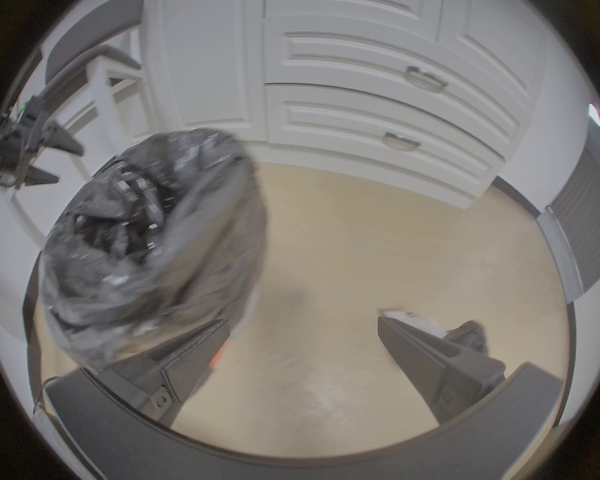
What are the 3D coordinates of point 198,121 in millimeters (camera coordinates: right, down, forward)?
(-354, -416, 428)

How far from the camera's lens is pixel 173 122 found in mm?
427

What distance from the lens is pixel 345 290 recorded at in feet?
0.982

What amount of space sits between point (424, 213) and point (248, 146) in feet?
2.063

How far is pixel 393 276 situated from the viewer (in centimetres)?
31.7

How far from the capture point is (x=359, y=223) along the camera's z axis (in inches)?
15.65

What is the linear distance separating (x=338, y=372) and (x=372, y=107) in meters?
0.580

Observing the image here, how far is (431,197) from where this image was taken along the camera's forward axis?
1.603 feet

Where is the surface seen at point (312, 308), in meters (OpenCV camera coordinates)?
(0.022, 0.122, 0.280)

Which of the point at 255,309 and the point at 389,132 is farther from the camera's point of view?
the point at 389,132

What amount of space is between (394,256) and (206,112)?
703 mm

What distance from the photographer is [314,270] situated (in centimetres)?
32.3

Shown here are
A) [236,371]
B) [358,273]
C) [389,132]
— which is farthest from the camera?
[389,132]

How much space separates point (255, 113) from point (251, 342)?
572 mm

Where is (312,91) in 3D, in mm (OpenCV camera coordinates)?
(32, -381, 324)

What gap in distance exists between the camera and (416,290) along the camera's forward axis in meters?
0.298

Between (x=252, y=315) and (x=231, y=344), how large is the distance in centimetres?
6.4

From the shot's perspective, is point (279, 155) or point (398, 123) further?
point (279, 155)

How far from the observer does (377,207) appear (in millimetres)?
437

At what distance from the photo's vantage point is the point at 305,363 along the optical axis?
22.5cm

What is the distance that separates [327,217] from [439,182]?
430 millimetres

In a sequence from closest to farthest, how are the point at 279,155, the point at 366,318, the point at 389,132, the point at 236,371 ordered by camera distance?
the point at 236,371 < the point at 366,318 < the point at 389,132 < the point at 279,155

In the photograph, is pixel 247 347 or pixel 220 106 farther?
pixel 220 106
